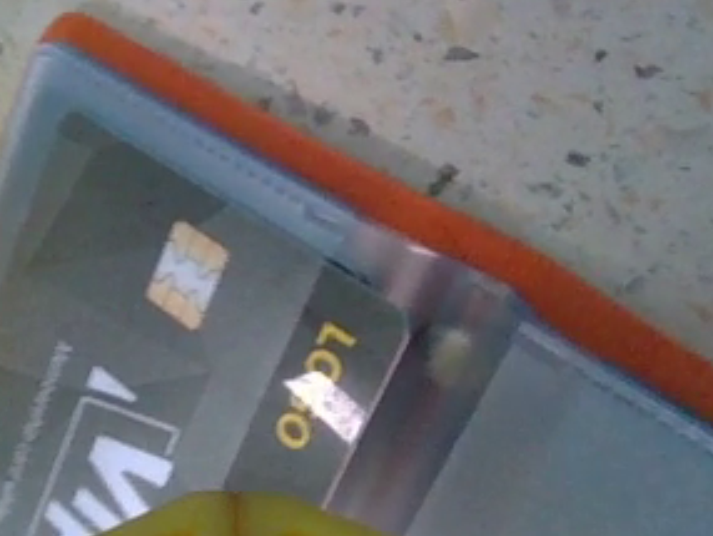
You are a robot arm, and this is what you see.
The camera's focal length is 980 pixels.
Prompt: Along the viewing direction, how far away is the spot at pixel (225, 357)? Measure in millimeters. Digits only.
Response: 126

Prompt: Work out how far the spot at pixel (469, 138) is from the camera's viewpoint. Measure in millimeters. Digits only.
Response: 112

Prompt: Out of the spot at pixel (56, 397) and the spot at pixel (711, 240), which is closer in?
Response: spot at pixel (711, 240)

